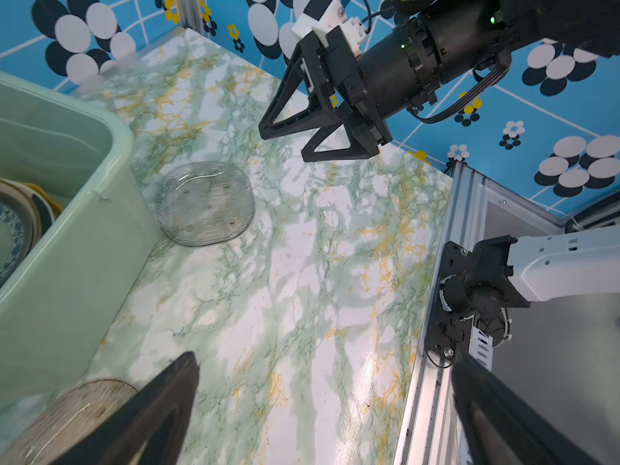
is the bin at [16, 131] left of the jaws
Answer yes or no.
Yes
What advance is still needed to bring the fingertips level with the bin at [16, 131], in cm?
Depth-wise, along the approach, the bin at [16, 131] lies in front of the fingers by 23.4 cm.
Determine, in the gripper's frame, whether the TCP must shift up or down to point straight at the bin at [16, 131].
In the end effector's frame, the vertical direction toward the bin at [16, 131] is up.
